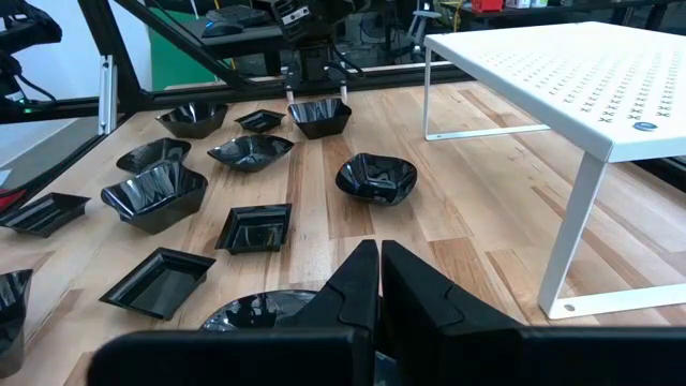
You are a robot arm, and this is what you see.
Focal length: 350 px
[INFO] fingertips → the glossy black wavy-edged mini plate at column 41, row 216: 43.2 centimetres.
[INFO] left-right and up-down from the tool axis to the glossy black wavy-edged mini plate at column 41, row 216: Left 34.4 centimetres, then down 9.8 centimetres.
